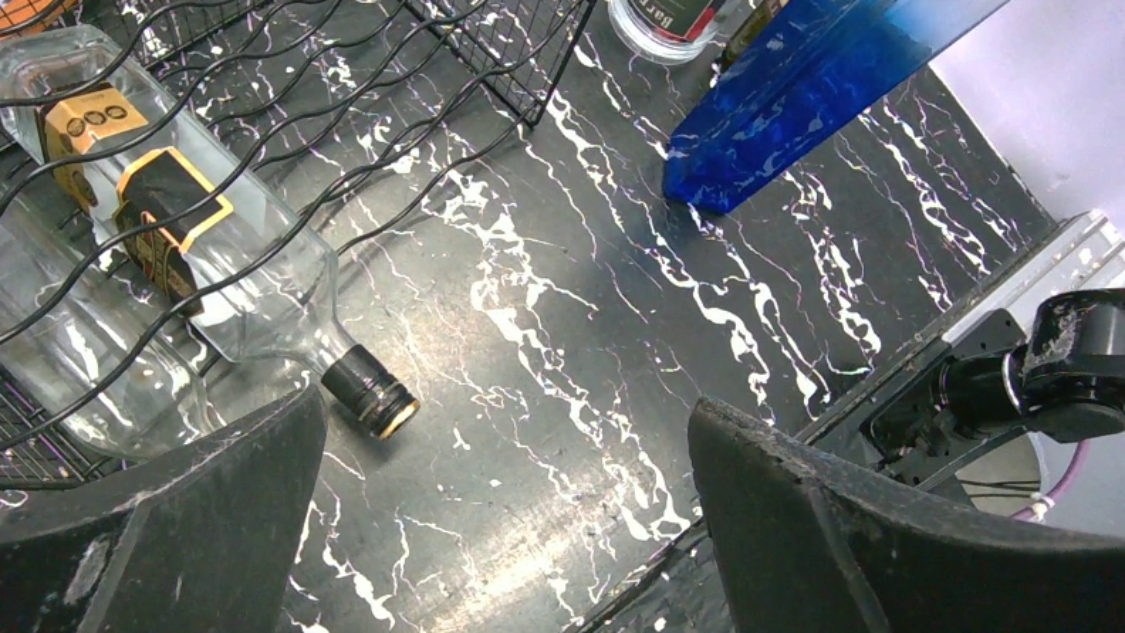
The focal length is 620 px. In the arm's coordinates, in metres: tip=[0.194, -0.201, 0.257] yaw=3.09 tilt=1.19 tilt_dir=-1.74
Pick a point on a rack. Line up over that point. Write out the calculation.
Rack: at (507, 24)
Where the gripper would land: (399, 470)
Offset right in the image ≈ 0.066 m
Offset up in the image ≈ 0.346 m
Image right, in the arm's axes = (cos(yaw), sin(yaw)) = (cos(3.09), sin(3.09)) = (-0.999, 0.052)
Image up, in the arm's axes = (-sin(yaw), cos(yaw)) = (-0.052, -0.999)
Move = offset right · image right + offset up · image up = 0.066 · (-0.999, 0.052) + 0.346 · (-0.052, -0.999) = (-0.084, -0.342) m
Goal = tip + move = (0.194, -0.201) + (-0.084, -0.342) = (0.110, -0.543) m
Distance to move = √((-0.084)² + (-0.342)²) = 0.352 m
Lined up already (within 0.02 m)? 0.352 ≥ 0.02, so no
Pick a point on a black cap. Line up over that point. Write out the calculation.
Black cap: at (382, 403)
Where the gripper would land: (399, 470)
Offset right in the image ≈ -0.017 m
Offset up in the image ≈ 0.029 m
Image right, in the arm's axes = (cos(yaw), sin(yaw)) = (cos(3.09), sin(3.09)) = (-0.999, 0.052)
Image up, in the arm's axes = (-sin(yaw), cos(yaw)) = (-0.052, -0.999)
Move = offset right · image right + offset up · image up = -0.017 · (-0.999, 0.052) + 0.029 · (-0.052, -0.999) = (0.015, -0.030) m
Goal = tip + move = (0.194, -0.201) + (0.015, -0.030) = (0.209, -0.231) m
Distance to move = √(0.015² + (-0.030)²) = 0.034 m
Lined up already (within 0.02 m)? 0.034 ≥ 0.02, so no
